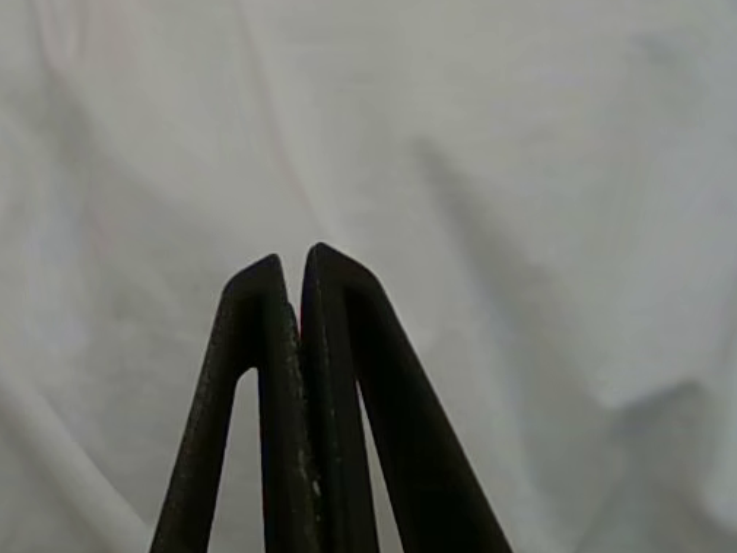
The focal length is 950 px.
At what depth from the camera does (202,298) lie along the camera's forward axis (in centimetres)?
29.8

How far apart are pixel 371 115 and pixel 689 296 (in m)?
0.119

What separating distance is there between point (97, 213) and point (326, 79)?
9.2 centimetres

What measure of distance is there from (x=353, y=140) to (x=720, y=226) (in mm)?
124

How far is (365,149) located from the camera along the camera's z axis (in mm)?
321

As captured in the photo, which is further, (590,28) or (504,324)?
(590,28)

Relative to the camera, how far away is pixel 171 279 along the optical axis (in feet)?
0.979

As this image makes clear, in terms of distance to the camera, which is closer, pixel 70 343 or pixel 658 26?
pixel 70 343

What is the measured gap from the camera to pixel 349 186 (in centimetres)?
31.7

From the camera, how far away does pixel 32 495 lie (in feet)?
1.054

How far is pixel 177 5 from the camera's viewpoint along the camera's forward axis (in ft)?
1.132

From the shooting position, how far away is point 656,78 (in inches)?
13.69

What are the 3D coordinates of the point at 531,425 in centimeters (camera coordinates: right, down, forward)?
(5.2, 4.9, 32.1)

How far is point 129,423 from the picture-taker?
1.008 feet

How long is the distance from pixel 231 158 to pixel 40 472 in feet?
0.405

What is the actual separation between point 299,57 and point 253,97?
0.025 meters

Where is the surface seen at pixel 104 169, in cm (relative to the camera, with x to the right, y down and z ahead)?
(-8.5, -3.4, 30.0)

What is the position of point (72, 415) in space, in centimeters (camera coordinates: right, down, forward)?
(-9.9, 4.6, 30.5)

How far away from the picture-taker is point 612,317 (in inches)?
12.64

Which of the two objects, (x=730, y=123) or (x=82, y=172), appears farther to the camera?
(x=730, y=123)
